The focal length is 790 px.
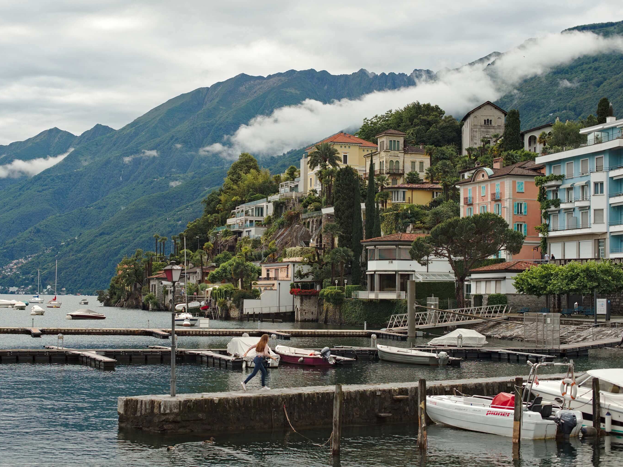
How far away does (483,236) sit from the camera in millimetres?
76077

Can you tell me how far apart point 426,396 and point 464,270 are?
5418cm

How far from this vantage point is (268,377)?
34533 millimetres

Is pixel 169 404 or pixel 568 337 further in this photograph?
pixel 568 337

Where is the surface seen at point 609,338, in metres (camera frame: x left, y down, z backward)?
(-21.35, 7.51, -57.14)

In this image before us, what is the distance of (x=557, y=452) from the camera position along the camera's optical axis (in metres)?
24.2

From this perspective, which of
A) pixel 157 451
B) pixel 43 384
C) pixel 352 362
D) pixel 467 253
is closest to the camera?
pixel 157 451

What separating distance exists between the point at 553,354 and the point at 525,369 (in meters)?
7.47

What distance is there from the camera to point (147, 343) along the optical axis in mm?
66996

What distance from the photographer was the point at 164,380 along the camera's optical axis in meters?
40.7

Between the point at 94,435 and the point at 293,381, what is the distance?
16025 millimetres

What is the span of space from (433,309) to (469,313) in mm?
6797

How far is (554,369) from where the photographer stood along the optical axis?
46.3m

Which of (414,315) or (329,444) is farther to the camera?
(414,315)

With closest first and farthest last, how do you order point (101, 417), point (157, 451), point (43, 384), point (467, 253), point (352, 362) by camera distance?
point (157, 451)
point (101, 417)
point (43, 384)
point (352, 362)
point (467, 253)

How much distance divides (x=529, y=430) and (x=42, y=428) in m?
16.3

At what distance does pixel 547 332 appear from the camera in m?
55.3

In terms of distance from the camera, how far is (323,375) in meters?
43.8

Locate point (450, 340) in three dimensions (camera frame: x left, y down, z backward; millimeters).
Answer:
(-10025, 7739, -57389)

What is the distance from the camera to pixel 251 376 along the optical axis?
26810mm

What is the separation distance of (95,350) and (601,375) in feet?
116

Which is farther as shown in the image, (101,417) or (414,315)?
(414,315)

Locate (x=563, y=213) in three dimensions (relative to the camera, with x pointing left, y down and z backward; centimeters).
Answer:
(-2523, -196, -7987)
